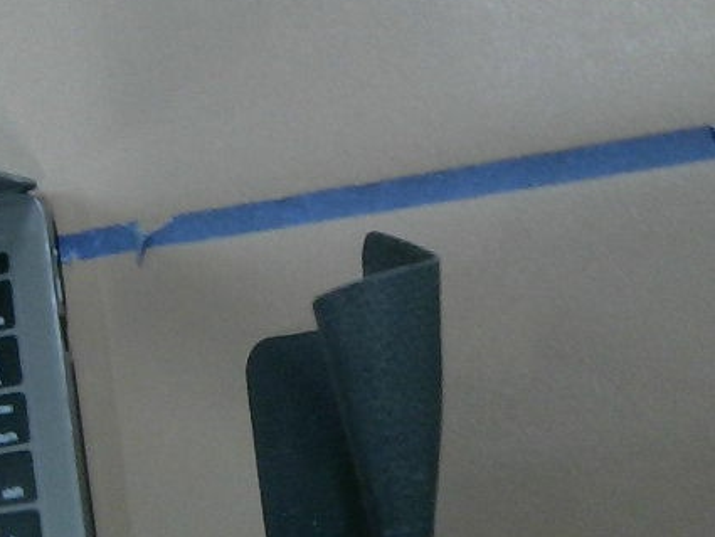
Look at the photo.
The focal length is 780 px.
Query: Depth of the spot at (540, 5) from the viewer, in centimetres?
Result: 23
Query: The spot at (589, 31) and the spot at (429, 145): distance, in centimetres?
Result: 6
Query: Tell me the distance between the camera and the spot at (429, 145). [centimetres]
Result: 24
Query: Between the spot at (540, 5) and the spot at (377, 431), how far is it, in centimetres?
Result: 17
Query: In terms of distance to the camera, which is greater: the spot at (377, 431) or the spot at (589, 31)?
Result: spot at (589, 31)
